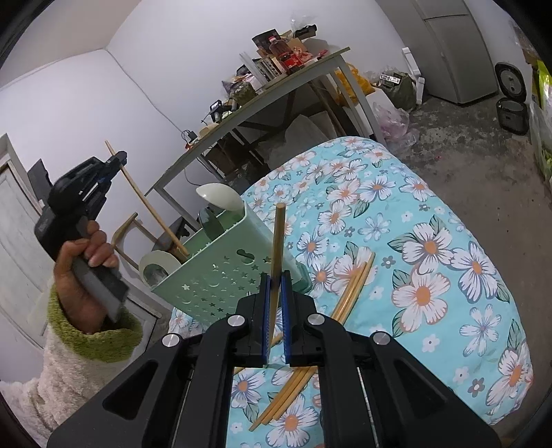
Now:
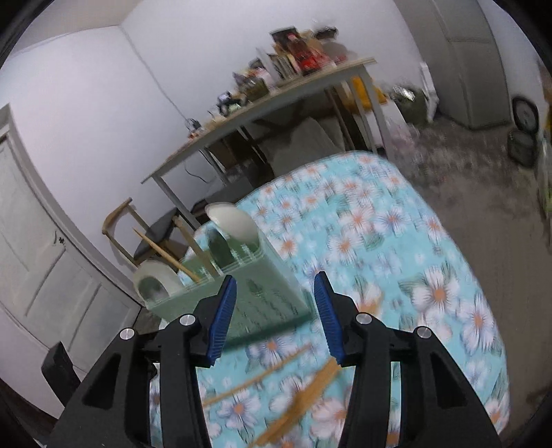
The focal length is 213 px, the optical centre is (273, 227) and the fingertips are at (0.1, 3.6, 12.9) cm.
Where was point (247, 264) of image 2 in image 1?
[232, 230]
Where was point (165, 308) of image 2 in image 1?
[166, 287]
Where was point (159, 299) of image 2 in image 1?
[161, 281]
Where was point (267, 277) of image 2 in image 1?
[255, 244]
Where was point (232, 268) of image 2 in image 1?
[220, 237]
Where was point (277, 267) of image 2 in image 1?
[263, 233]
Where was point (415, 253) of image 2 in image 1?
[402, 213]
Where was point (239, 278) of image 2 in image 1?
[229, 248]
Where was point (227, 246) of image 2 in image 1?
[218, 222]
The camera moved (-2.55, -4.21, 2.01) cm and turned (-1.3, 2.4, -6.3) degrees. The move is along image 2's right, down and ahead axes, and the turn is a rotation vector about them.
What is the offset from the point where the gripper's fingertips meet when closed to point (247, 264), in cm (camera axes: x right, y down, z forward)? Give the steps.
Same point in image 1: (232, 230)
Lens distortion: small
With the camera's turn undone = (232, 230) rotated by (1.3, -2.4, 6.3) degrees = (223, 220)
Disparity in y = 220 − 264 = -44 px
Pixels from centre = 220 − 227 = -7 px
Depth = (focal length × move down − pixels from centre × move ahead) ÷ disparity = (213 × (-4.21) − (-7) × 2.01) ÷ (-44) = (-896.73 − (-14.07)) ÷ (-44) = -882.66 ÷ (-44) = 20.1 cm
Right of the camera = (x − centre x) × depth ÷ focal length = (247 − 273) × 20.1 ÷ 213 = -2.5 cm
Down from the camera = (y − centre y) × depth ÷ focal length = (264 − 227) × 20.1 ÷ 213 = 3.5 cm
Offset = (right, down, depth) − fingertips = (-2.5, 3.5, 20.1) − (0.1, 3.6, 12.9) = (-2.6, -0.1, 7.2) cm
Between the fingers? no
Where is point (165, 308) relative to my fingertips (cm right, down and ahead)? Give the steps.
Same point in image 1: (166, 287)
Lens distortion: too large to triangulate
Estimated depth ≈ 23.0 cm
Right of the camera ≈ -13.6 cm
Down from the camera ≈ 10.2 cm
Offset = (right, down, depth) − fingertips = (-13.6, 10.2, 23.0) − (0.1, 3.6, 12.9) = (-13.7, 6.6, 10.1) cm
Between the fingers? no
